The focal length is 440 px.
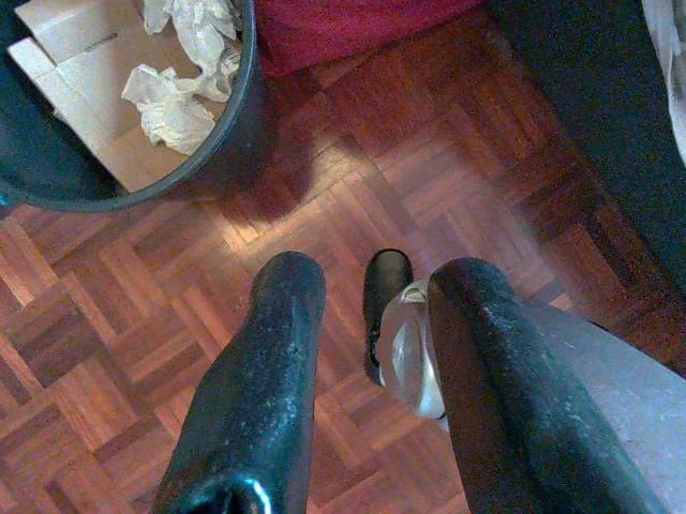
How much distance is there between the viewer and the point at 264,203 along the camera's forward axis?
631 millimetres

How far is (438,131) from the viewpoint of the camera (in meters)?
0.616

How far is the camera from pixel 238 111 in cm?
34.8

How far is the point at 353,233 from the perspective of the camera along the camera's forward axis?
628mm

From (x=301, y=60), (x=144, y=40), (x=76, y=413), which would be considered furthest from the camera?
(x=76, y=413)

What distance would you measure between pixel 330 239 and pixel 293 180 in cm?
10.1

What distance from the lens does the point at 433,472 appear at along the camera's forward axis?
63.8 cm

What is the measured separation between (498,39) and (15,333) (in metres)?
0.833

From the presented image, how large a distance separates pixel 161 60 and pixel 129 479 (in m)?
0.598

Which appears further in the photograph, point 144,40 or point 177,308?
point 177,308

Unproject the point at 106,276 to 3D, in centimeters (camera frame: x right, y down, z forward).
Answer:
(-35.5, 3.0, 64.4)

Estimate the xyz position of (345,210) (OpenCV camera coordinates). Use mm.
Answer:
(2, -67, 627)

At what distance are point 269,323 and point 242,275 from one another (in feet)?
1.913

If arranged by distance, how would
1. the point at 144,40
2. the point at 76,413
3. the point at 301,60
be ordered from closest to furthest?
the point at 144,40 < the point at 301,60 < the point at 76,413

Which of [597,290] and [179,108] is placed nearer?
[179,108]

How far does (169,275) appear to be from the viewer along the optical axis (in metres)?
0.641

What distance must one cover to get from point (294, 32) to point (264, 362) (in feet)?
1.740

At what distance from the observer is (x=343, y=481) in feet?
2.118

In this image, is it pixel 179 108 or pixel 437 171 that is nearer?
pixel 179 108

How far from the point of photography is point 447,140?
24.28 inches

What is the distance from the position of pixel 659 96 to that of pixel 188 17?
47.1cm

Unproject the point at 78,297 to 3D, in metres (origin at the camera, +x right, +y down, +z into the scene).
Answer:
(-0.398, 0.061, 0.647)

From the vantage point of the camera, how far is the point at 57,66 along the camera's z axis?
44.7 cm
